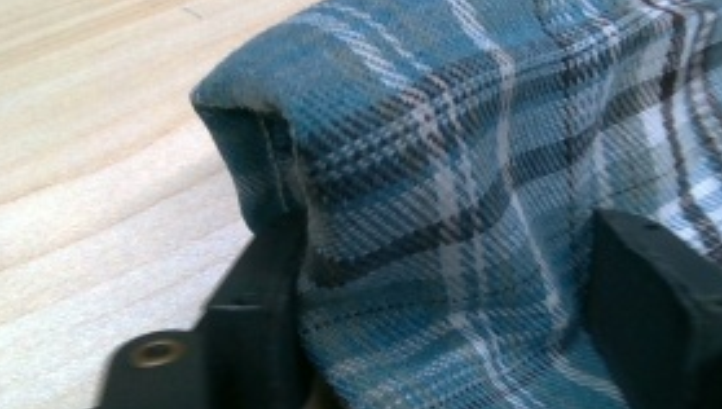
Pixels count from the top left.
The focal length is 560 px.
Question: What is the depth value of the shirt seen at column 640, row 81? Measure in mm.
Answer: 102 mm

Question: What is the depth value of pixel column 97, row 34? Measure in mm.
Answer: 142 mm

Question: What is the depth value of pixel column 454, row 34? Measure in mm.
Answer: 82 mm

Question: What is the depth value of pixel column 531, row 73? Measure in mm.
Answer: 88 mm

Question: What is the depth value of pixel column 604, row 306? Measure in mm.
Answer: 80 mm

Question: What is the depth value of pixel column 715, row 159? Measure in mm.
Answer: 102 mm

